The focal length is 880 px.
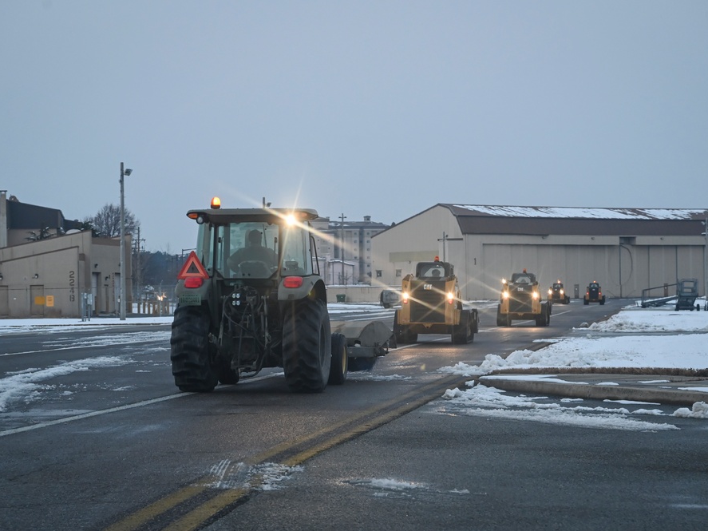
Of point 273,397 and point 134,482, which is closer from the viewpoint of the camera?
point 134,482

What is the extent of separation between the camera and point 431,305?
25.2m

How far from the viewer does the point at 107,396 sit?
11885 mm

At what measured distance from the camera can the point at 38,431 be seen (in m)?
8.71

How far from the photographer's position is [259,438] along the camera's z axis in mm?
8133

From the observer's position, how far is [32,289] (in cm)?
5669

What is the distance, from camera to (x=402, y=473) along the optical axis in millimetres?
6475

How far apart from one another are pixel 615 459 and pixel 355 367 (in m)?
7.69

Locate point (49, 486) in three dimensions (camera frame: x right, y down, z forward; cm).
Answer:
(-214, 156, 620)

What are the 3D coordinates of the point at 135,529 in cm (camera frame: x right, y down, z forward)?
(-124, 150, 499)

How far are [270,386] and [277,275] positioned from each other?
1.99 m

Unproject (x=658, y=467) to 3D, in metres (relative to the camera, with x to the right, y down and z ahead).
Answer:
(2.37, 1.57, 6.77)

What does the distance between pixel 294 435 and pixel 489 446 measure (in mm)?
1863

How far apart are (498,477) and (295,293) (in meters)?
5.48

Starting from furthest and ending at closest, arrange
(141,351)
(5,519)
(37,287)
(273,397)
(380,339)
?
(37,287), (141,351), (380,339), (273,397), (5,519)

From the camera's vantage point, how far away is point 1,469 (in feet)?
22.3

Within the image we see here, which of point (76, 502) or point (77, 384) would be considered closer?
point (76, 502)

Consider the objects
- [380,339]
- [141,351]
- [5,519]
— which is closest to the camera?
[5,519]

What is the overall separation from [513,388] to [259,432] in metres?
4.72

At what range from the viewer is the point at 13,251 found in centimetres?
5888

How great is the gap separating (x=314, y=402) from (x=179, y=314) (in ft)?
7.57

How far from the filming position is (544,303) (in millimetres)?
37028

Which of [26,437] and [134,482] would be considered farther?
[26,437]
